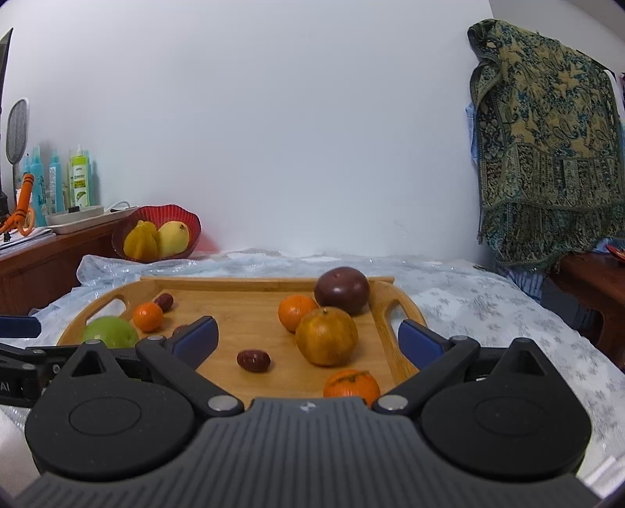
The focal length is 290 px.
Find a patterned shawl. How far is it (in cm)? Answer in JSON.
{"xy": [550, 163], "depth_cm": 50.3}
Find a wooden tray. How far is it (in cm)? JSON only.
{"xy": [244, 306], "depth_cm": 34.8}
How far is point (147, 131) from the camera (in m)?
0.676
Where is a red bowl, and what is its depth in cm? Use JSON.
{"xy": [163, 214], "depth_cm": 67.1}
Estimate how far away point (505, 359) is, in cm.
6.7
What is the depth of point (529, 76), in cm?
46.7
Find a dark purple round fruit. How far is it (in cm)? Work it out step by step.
Position in the image: (343, 286)
Edge pixels: (317, 281), (368, 295)
Apparent size = √((368 - 317)² + (295 - 281)²) = 53 px
Real size ≈ 5.9 cm
Distance = focal length × real size / apparent size = 290 × 5.9 / 53 = 32.3 cm
